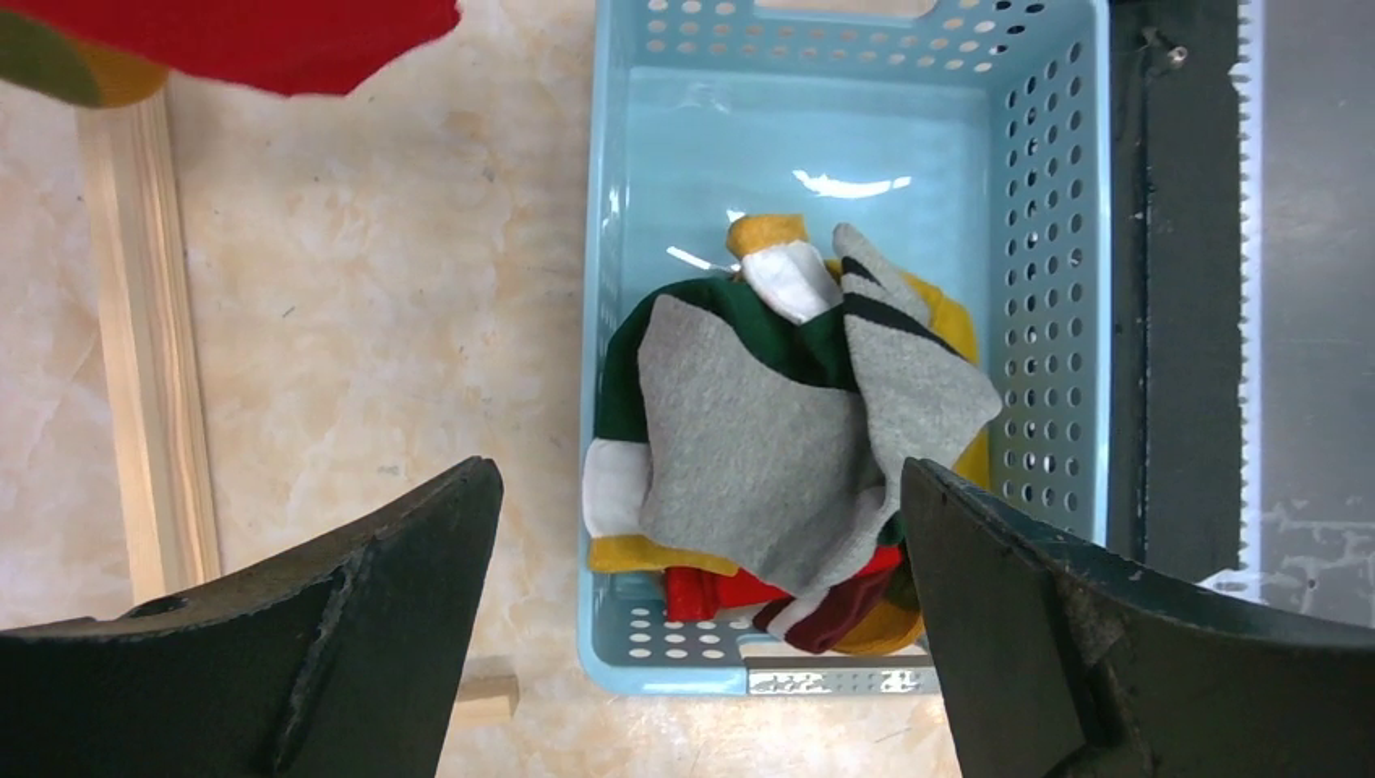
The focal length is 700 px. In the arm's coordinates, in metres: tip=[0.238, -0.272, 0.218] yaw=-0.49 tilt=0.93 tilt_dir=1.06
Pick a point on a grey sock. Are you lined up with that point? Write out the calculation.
Grey sock: pixel (928, 393)
Going straight down, the gripper lands at: (691, 462)
Gap right in the picture ≈ 0.092 m
Gap up in the picture ≈ 0.025 m
Picture right, in the arm's axes = (cos(yaw), sin(yaw)) = (cos(-0.49), sin(-0.49)) = (0.882, -0.471)
Picture up, in the arm's axes = (-sin(yaw), cos(yaw)) = (0.471, 0.882)
Move = gap right × picture right + gap up × picture up = 0.092 × (0.882, -0.471) + 0.025 × (0.471, 0.882) = (0.093, -0.021) m
New position = tip + move = (0.238, -0.272) + (0.093, -0.021) = (0.331, -0.293) m
Length of the move = √(0.093² + (-0.021)²) = 0.095 m
Lined up (within 0.02 m)? 0.095 ≥ 0.02, so no
